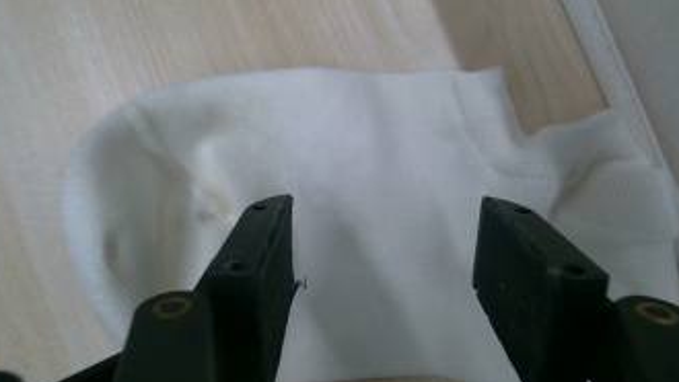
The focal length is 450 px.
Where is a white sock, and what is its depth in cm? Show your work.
Pixel: (369, 249)
Endpoints: (366, 376), (375, 74)
Apparent span = √((375 − 366)² + (376 − 74)²) = 302 px
Physical span ≈ 8.5 cm
Distance = focal length × physical span ÷ apparent span = 450 × 8.5 ÷ 302 = 12.7 cm
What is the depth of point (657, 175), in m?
0.121
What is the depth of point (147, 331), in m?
0.061
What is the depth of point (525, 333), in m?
0.075
